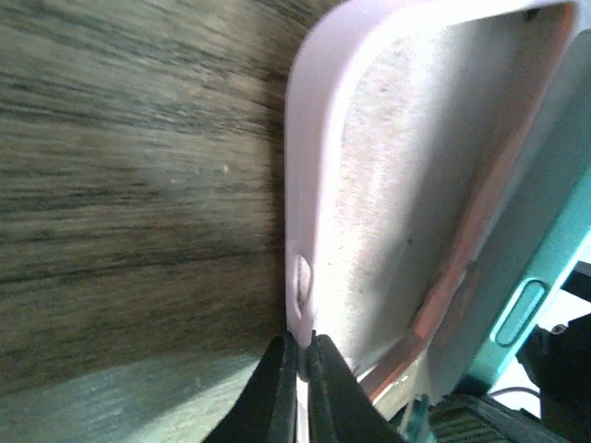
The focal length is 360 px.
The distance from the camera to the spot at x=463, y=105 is 0.09m.
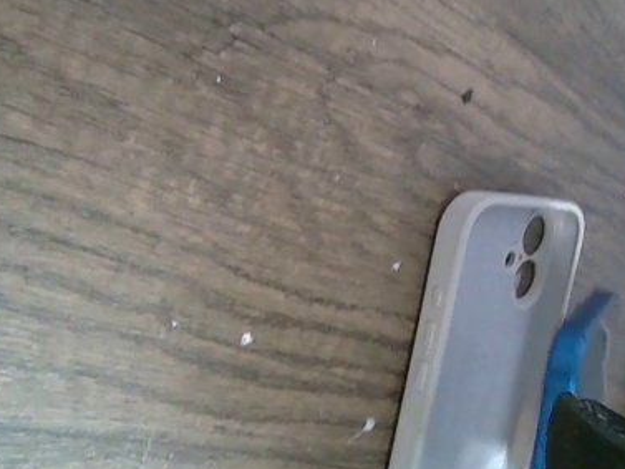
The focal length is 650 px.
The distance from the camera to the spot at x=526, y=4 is 0.23m.
